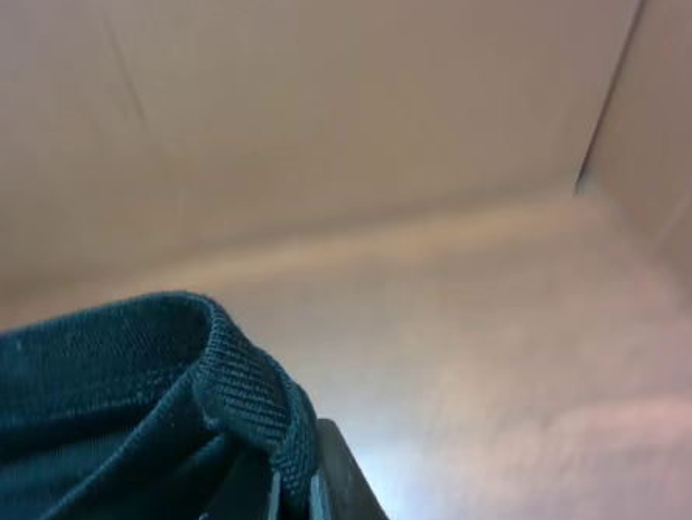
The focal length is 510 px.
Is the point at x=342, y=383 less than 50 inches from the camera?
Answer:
yes
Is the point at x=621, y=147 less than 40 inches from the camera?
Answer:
yes
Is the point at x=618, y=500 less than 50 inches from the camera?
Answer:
yes
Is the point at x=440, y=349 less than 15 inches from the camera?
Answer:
no
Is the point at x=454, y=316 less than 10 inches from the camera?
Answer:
no
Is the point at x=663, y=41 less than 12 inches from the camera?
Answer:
no
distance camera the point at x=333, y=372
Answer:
~27.0 inches
